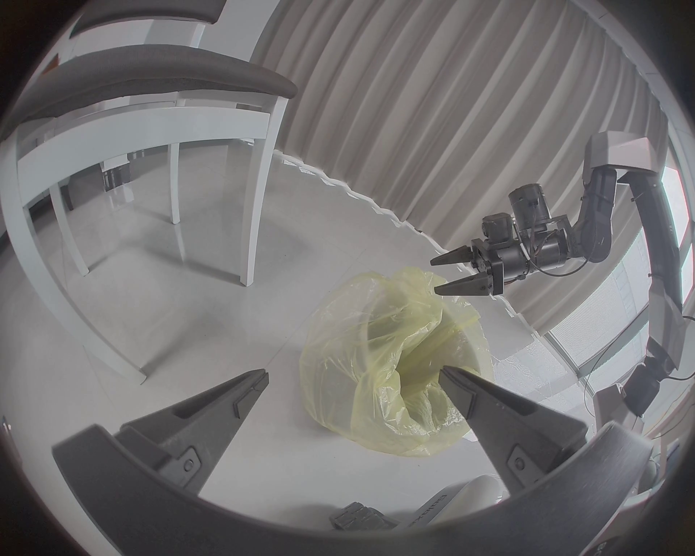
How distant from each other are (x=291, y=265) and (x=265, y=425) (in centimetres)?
44.1

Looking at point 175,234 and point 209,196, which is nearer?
point 175,234

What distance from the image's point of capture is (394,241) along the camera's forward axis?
103.1 cm

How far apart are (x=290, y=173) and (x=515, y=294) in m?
1.896

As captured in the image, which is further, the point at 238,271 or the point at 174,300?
the point at 238,271

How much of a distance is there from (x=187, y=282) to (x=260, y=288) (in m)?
0.192

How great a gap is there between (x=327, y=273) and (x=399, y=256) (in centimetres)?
46.4

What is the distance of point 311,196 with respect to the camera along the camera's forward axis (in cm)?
100.2

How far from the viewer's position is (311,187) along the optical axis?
110.8 cm

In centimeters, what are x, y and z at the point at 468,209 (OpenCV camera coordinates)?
(79.5, -44.8, 106.0)

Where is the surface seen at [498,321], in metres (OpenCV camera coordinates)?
(0.988, 0.282, 1.002)

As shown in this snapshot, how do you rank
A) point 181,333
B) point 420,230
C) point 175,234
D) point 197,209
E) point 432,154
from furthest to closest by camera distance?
point 420,230
point 432,154
point 197,209
point 175,234
point 181,333

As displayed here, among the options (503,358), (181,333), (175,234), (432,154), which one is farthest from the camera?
(432,154)

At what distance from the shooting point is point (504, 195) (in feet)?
3.015

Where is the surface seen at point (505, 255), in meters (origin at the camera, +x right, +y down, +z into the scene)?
(0.213, -0.031, 0.206)

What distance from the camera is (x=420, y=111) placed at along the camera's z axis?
0.887 meters

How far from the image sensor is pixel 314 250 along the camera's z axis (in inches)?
26.79

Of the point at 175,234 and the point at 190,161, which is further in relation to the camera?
the point at 190,161

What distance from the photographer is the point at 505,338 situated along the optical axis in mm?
895

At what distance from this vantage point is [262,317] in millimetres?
425

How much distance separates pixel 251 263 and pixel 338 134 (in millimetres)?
1237

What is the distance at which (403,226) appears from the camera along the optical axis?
4.188ft

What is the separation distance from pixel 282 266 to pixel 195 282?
25.5 cm
